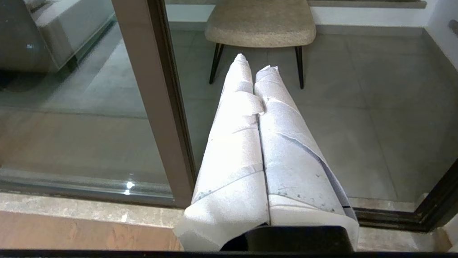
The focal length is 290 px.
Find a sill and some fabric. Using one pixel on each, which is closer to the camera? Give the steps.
Sill: at (323, 1), depth: about 218.9 cm
Fabric: at (250, 22), depth: about 174.7 cm
Depths: 174.7 < 218.9
Closer: fabric
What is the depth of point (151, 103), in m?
0.835
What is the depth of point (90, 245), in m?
1.158
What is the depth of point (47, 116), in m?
0.941
